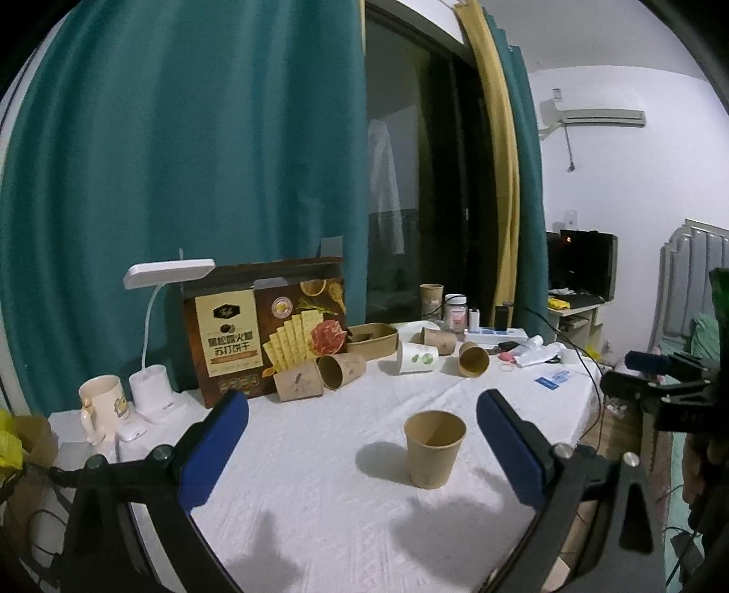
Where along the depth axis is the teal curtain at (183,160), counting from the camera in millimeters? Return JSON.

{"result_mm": 429}

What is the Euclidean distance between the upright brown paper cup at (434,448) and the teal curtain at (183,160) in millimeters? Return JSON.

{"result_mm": 655}

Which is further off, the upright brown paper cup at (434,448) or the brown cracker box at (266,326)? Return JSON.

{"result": "brown cracker box"}

